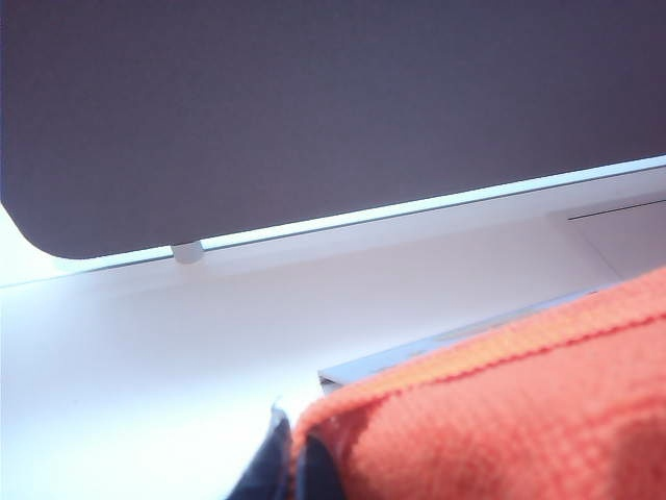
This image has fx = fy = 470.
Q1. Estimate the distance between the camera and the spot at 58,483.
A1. 26 cm

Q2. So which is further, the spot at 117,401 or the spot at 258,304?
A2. the spot at 258,304

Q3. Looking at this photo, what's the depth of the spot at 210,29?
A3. 27 cm

